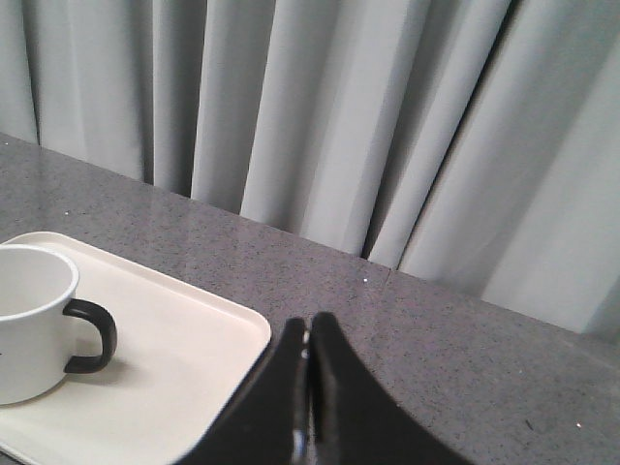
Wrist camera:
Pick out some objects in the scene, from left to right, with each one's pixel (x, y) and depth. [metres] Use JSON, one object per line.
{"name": "white mug", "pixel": [38, 285], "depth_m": 0.398}
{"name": "cream tray", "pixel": [183, 351], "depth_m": 0.432}
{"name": "gray curtain", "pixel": [467, 145], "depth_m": 0.550}

